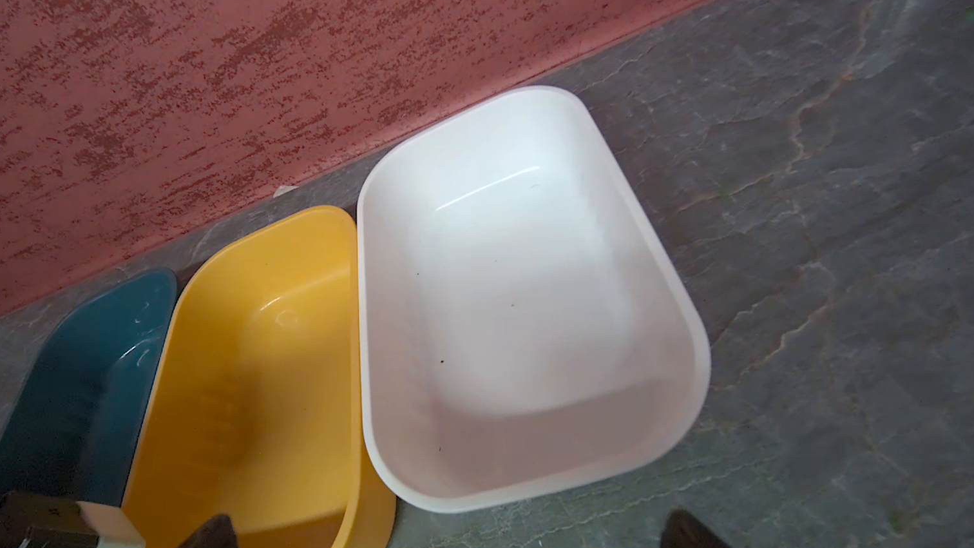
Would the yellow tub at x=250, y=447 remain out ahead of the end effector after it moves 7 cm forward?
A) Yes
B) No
A)
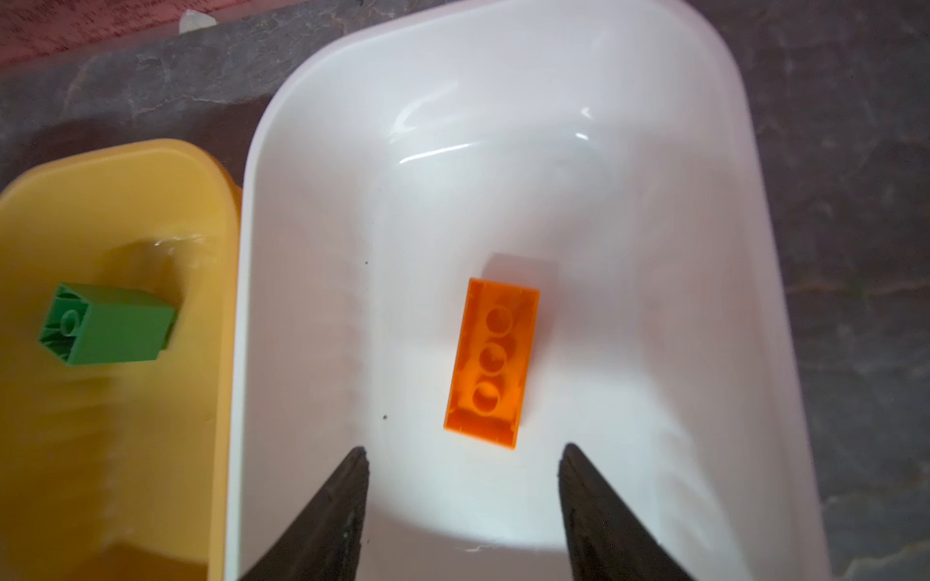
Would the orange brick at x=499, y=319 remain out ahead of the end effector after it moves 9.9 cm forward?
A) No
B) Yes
A)
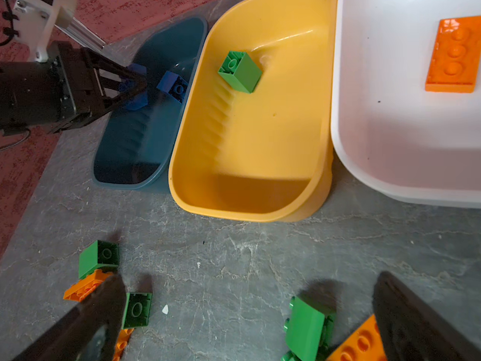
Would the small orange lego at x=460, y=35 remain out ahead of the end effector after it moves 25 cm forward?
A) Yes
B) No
B)
